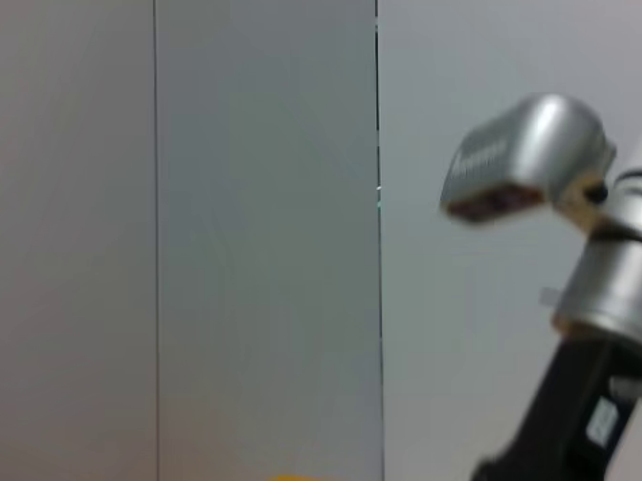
Which of the two, point x=480, y=359 or the grey panelled wall at pixel x=117, y=190, is further from the camera? Format: JSON -> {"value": "point x=480, y=359"}
What distance is point x=188, y=420 from the camera at, in centimeters? Roughly is fine. Format: JSON -> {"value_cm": 67}
Find the depth of point x=553, y=285. Use centimeters. Roughly is fine. Format: JSON -> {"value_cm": 91}
Tell me how far it is between the grey panelled wall at pixel x=117, y=190 and point x=553, y=285. Use centimeters. Roughly is fine. Format: JSON -> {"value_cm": 51}
Say the depth of point x=45, y=125. Use centimeters. Roughly is fine. Format: JSON -> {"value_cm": 54}
is point x=176, y=239 more distant from the lens than point x=436, y=240
Format: JSON -> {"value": false}
Depth to point x=484, y=98, please. Use centimeters. Roughly is fine. Format: JSON -> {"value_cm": 95}
